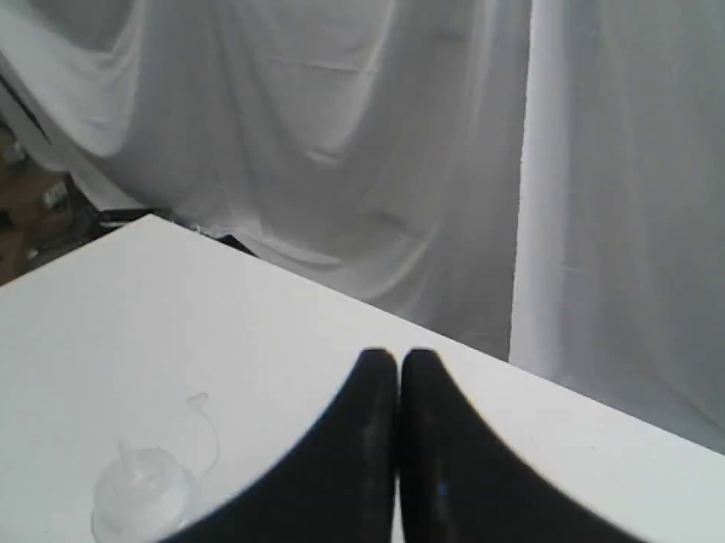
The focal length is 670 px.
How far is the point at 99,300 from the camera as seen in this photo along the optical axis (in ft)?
2.98

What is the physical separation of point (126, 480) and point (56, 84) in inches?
67.48

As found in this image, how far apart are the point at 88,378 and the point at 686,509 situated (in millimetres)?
630

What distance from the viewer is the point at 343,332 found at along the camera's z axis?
0.82 meters

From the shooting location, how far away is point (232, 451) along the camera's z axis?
678 millimetres

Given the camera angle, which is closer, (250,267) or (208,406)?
(208,406)

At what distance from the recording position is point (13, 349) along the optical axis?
2.727ft

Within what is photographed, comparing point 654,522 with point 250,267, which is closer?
point 654,522

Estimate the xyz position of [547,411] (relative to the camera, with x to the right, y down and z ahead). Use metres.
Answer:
(0.197, 0.149, 0.714)

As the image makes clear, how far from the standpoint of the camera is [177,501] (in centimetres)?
63.0

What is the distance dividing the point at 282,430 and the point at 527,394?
26.4 cm

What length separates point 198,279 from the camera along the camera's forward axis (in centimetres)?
94.1

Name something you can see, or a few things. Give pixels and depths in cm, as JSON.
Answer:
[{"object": "squeeze bottle", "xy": [141, 490], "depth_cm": 63.7}]

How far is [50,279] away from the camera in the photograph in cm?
95.5

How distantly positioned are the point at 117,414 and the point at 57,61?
1.59 meters

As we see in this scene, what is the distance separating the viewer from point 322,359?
0.79 meters

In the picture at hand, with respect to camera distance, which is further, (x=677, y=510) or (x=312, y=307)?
(x=312, y=307)

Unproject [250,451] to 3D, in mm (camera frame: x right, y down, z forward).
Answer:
(-110, 177, 676)
